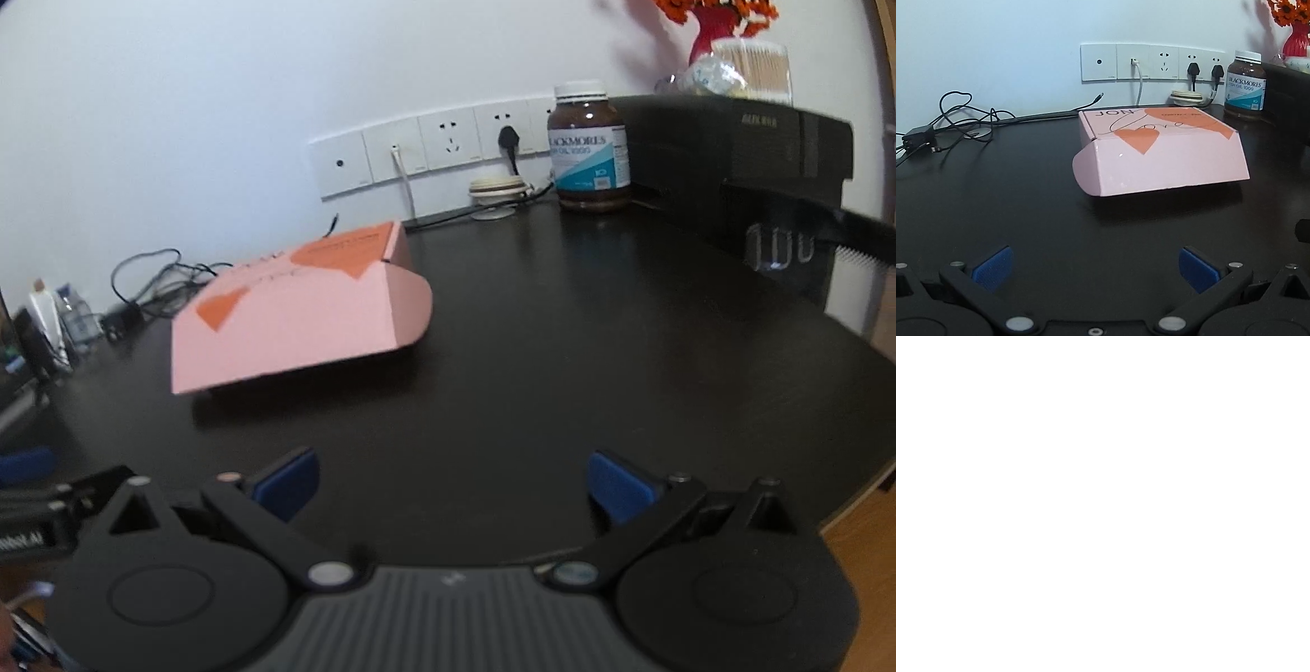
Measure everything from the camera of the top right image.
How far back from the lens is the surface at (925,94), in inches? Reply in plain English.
Measured from the camera, the surface at (925,94) is 20in away.
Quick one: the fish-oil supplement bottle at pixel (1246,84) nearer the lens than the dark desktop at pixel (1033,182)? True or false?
False
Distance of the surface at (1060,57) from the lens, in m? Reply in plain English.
From the viewpoint of this photo, the surface at (1060,57) is 0.56m away.
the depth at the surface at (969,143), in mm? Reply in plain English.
The distance between the lens and the surface at (969,143) is 433mm.
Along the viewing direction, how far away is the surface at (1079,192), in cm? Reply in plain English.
Along the camera's viewing axis, the surface at (1079,192) is 27cm out.
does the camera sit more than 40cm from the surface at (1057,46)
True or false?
True
